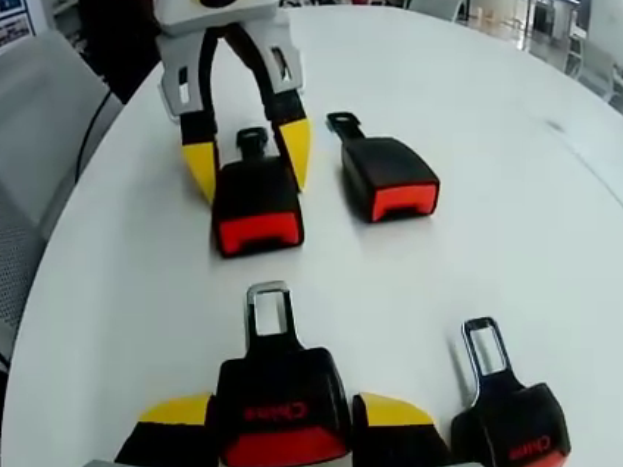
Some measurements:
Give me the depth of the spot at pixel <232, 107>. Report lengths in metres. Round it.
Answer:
Approximately 0.34 metres.
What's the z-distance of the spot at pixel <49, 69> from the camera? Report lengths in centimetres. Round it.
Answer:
Approximately 28 centimetres.
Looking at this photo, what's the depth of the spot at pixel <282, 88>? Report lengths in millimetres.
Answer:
Approximately 190 millimetres.
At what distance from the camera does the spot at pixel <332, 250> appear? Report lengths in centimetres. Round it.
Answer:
Approximately 18 centimetres.
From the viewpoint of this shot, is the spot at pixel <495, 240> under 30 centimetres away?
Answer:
Yes.
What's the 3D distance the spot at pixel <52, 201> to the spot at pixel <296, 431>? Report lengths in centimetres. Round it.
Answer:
Approximately 43 centimetres.
